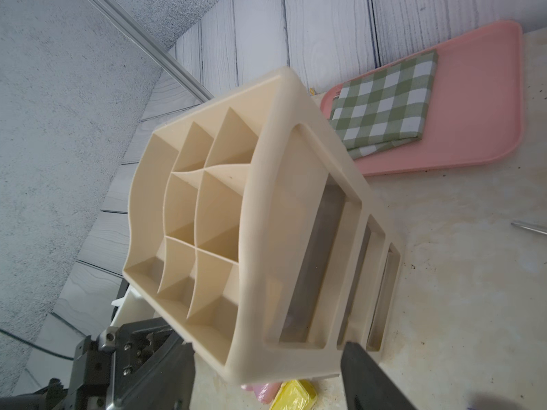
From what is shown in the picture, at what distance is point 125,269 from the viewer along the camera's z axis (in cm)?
24.6

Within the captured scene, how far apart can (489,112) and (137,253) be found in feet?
1.54

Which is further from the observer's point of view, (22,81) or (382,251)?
(22,81)

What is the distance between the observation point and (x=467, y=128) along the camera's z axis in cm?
32.0

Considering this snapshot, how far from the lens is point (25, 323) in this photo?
20.25 inches

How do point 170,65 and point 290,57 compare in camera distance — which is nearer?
point 290,57

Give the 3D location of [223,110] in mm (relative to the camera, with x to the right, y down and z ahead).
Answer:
(-37, -64, 172)

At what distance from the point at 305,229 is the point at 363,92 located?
1.287 ft

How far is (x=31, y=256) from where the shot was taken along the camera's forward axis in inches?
19.95

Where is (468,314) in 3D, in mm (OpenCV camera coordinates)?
(213, 112, 249)

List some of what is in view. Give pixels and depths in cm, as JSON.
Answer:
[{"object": "folded green-and-white checked cloth", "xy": [386, 103], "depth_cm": 40.3}, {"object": "pink tray", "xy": [478, 106], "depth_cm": 32.2}]

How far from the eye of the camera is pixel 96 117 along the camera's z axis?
570mm

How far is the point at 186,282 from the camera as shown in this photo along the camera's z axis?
21.1cm

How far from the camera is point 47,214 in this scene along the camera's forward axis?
1.698ft

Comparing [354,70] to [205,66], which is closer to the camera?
[354,70]

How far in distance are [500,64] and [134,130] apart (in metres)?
0.76

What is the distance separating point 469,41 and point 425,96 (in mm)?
99

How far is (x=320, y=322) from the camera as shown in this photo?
17.7cm
